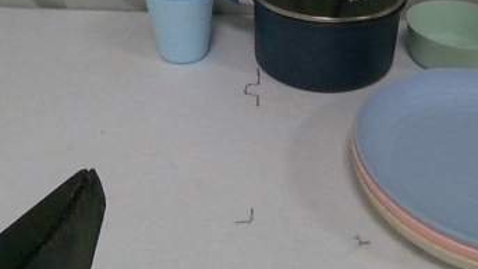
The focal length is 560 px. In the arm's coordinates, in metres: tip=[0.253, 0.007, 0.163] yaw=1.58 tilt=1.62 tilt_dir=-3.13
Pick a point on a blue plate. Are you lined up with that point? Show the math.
Blue plate: at (470, 148)
Where the gripper would land, going straight down: below the image
Offset right in the image ≈ 0.179 m
Offset up in the image ≈ 0.318 m
Image right, in the arm's axes = (cos(yaw), sin(yaw)) = (cos(1.58), sin(1.58)) = (-0.009, 1.000)
Image up, in the arm's axes = (-sin(yaw), cos(yaw)) = (-1.000, -0.009)
Move = offset right × image right + offset up × image up = 0.179 × (-0.009, 1.000) + 0.318 × (-1.000, -0.009) = (-0.320, 0.176) m
Goal = tip + move = (0.253, 0.007) + (-0.320, 0.176) = (-0.067, 0.183) m
Distance to move = √((-0.320)² + 0.176²) = 0.365 m
Lined up (within 0.02 m)? 0.365 ≥ 0.02, so no
